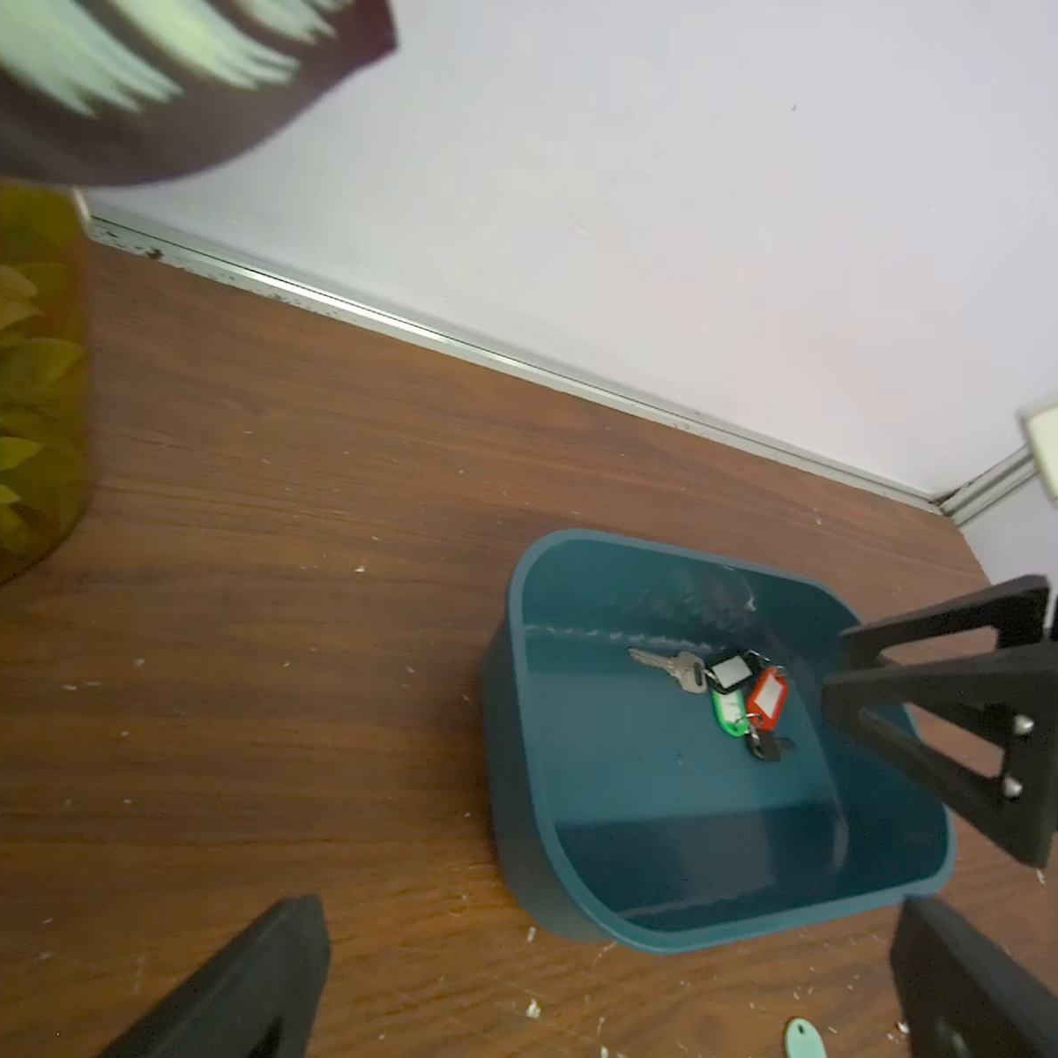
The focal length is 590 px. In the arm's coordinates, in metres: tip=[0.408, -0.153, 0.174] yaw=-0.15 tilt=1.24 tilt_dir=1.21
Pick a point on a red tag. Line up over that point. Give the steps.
Red tag: pixel (769, 692)
Where the gripper would land: (357, 1018)
Offset right in the picture: about 0.208 m
Offset up in the picture: about 0.165 m
Picture right, in the arm's axes = (cos(yaw), sin(yaw)) = (cos(-0.15), sin(-0.15)) = (0.989, -0.149)
Picture up, in the arm's axes = (-sin(yaw), cos(yaw)) = (0.149, 0.989)
Move = offset right * picture right + offset up * picture up = 0.208 * (0.989, -0.149) + 0.165 * (0.149, 0.989) = (0.230, 0.132) m
Target = tip + move = (0.408, -0.153) + (0.230, 0.132) = (0.638, -0.021) m
Distance to move = sqrt(0.230^2 + 0.132^2) = 0.265 m
Lined up to begin with (within 0.02 m)? 0.265 >= 0.02, so no
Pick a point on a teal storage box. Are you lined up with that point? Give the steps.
Teal storage box: pixel (663, 843)
Where the gripper would land: (357, 1018)
Offset right in the picture: about 0.129 m
Offset up in the picture: about 0.072 m
Picture right, in the arm's axes = (cos(yaw), sin(yaw)) = (cos(-0.15), sin(-0.15)) = (0.989, -0.149)
Picture up, in the arm's axes = (-sin(yaw), cos(yaw)) = (0.149, 0.989)
Move = offset right * picture right + offset up * picture up = 0.129 * (0.989, -0.149) + 0.072 * (0.149, 0.989) = (0.138, 0.052) m
Target = tip + move = (0.408, -0.153) + (0.138, 0.052) = (0.546, -0.101) m
Distance to move = sqrt(0.138^2 + 0.052^2) = 0.147 m
Lined up (within 0.02 m)? 0.147 >= 0.02, so no
